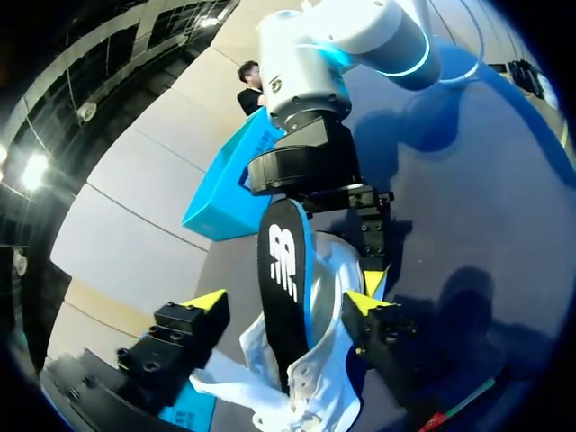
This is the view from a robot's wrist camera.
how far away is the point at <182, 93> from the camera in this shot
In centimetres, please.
177.2
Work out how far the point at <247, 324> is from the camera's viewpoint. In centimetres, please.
32.6
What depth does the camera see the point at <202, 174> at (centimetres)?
192.8
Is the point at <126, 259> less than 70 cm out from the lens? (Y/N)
N
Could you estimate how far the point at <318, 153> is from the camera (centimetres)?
13.8
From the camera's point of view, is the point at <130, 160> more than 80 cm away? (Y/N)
Y
